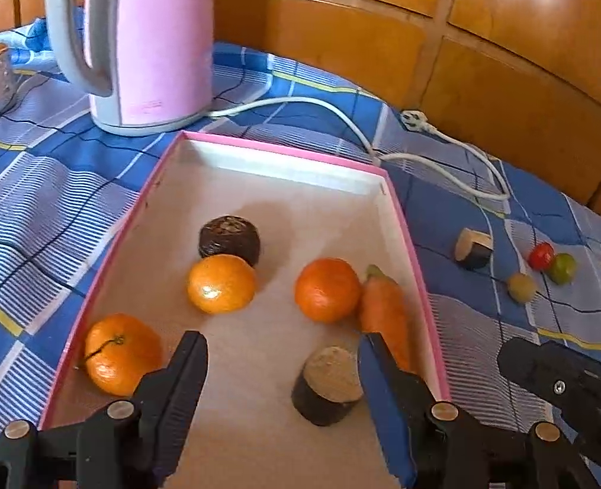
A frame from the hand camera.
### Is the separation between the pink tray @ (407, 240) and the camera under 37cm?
Yes

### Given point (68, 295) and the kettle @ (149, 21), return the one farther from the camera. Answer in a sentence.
For point (68, 295) versus the kettle @ (149, 21), the deeper object is the kettle @ (149, 21).

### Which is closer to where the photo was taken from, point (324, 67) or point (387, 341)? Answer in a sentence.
When point (324, 67) and point (387, 341) are compared by distance to the camera, the closer is point (387, 341).

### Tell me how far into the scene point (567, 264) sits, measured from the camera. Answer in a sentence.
The camera depth at point (567, 264) is 31cm.

